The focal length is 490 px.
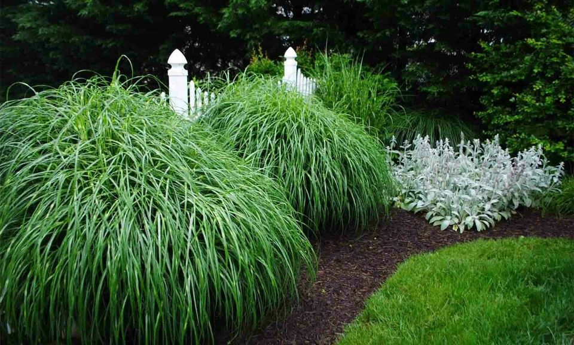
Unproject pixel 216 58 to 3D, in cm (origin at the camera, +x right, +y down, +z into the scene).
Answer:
(-148, -239, 1036)

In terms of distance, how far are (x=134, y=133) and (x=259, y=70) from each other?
12.5 feet

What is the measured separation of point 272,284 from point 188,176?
0.67m

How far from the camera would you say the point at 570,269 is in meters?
3.09

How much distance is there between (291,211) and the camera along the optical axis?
10.1ft

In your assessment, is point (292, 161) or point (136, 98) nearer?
point (136, 98)

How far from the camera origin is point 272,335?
2.49m

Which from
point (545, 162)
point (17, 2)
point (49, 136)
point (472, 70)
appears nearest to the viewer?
point (49, 136)

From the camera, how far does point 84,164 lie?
93.4 inches

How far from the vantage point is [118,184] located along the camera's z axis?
2.32 metres

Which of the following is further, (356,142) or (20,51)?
(20,51)

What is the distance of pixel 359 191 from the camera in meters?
3.72

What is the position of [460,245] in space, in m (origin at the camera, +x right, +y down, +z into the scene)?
(1.30, 0.55, 3.70)

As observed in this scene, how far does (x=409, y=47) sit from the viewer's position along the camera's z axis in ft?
21.8

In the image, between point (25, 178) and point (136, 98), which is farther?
point (136, 98)

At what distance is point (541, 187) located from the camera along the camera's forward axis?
472cm

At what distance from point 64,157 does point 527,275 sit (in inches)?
108

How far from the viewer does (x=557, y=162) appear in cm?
533

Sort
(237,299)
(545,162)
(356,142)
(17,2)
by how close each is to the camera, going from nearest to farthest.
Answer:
(237,299) < (356,142) < (545,162) < (17,2)

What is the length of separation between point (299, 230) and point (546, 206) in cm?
294

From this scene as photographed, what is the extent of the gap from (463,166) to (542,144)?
1201 millimetres

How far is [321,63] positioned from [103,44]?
6101 mm

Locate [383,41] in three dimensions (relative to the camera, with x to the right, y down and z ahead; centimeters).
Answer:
(131, -177, 665)
